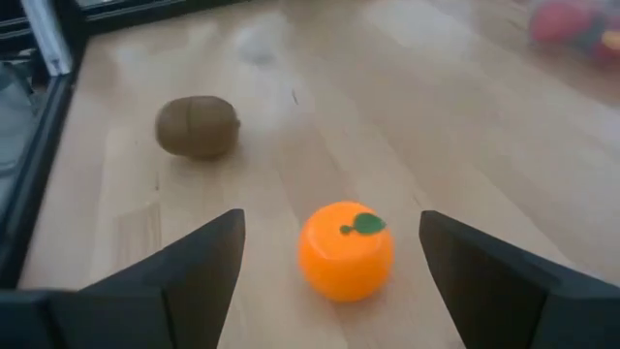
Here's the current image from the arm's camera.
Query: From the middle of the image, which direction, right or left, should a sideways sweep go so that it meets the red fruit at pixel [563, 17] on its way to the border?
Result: right
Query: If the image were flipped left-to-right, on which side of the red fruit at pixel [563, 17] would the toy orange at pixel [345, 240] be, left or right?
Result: right
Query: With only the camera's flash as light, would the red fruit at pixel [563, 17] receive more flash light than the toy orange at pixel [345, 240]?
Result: no
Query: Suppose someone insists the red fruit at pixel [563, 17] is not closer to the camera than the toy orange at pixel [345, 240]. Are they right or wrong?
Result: right
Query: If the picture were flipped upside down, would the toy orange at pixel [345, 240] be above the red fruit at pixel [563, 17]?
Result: yes
